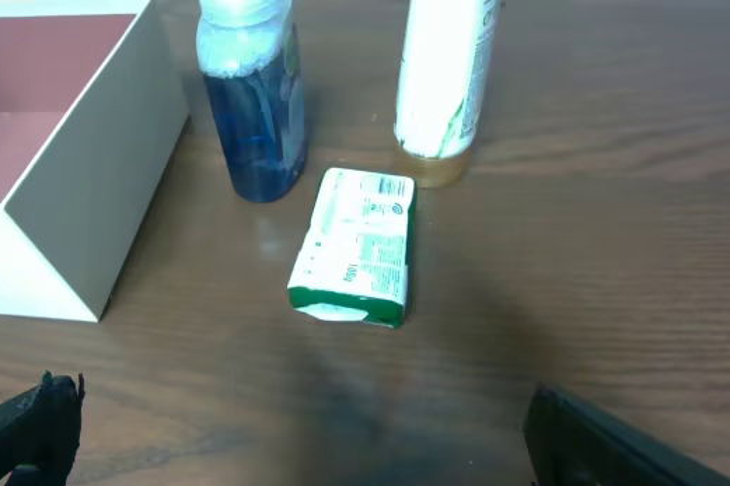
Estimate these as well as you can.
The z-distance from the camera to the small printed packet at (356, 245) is twenty-three centimetres.
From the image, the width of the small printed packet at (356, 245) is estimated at five centimetres.
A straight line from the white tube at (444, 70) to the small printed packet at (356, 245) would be ten centimetres long.
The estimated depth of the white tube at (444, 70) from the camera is twenty-three centimetres.
